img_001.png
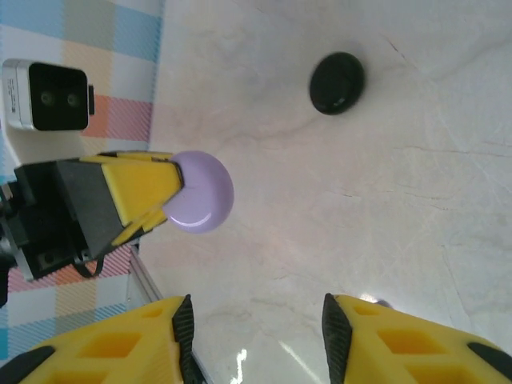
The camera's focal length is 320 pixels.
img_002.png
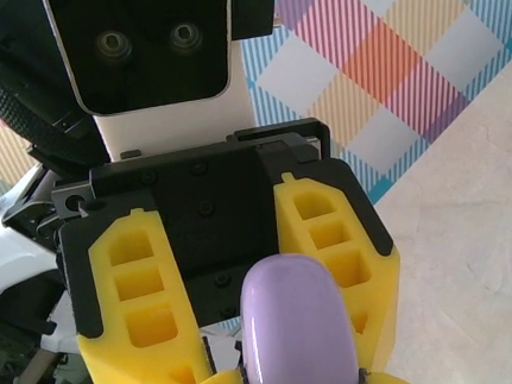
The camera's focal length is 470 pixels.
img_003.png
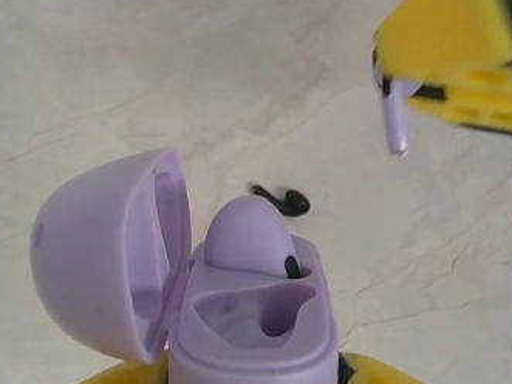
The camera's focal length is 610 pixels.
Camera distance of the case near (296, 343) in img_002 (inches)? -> Around 3.0 in
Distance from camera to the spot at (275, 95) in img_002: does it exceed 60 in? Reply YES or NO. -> NO
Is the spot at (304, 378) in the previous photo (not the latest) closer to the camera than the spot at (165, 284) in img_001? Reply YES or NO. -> YES
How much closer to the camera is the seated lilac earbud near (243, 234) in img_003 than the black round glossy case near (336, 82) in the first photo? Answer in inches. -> 6.4 in
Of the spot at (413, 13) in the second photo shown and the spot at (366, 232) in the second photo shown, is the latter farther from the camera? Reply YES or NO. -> NO
